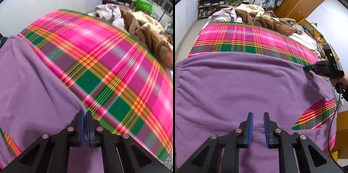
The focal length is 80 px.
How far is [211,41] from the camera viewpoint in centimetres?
19.0

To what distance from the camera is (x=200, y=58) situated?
159 mm

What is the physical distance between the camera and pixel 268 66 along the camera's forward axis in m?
0.230

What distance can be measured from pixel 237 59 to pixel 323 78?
46.2 cm

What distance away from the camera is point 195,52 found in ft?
0.520

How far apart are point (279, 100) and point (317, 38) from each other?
4.366ft

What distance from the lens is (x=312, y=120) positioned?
9.20 inches

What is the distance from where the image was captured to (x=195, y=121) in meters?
0.107

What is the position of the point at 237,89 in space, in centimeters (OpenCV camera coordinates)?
(-5.2, 0.5, 17.1)

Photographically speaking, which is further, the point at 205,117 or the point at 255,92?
the point at 255,92

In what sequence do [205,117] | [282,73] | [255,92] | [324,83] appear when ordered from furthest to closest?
[324,83] → [282,73] → [255,92] → [205,117]

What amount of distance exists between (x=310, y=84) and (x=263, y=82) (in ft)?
0.685

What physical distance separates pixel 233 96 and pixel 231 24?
0.298 metres

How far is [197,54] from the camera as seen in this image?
0.524 ft

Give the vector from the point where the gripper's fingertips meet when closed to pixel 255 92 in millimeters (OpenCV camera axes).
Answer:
(-10, -30, 58)

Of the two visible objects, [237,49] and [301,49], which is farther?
[301,49]

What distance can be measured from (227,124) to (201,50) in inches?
8.15

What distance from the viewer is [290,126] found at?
18.1cm

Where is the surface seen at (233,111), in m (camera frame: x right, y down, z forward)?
(-0.056, 0.049, 0.151)

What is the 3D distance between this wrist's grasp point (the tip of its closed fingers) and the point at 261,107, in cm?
5.1

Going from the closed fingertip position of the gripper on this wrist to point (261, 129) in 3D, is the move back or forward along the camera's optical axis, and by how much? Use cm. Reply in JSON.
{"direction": "forward", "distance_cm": 2.5}

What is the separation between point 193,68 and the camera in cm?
14.4

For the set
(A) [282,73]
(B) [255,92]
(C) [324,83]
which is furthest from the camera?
(C) [324,83]

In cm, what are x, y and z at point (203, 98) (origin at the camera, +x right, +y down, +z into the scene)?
(-11.5, 2.1, 13.1)

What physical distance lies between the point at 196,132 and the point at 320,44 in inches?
57.36

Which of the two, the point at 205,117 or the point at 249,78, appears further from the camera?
the point at 249,78

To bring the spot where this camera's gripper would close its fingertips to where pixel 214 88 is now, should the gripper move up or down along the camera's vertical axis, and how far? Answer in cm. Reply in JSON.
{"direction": "up", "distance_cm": 4.2}
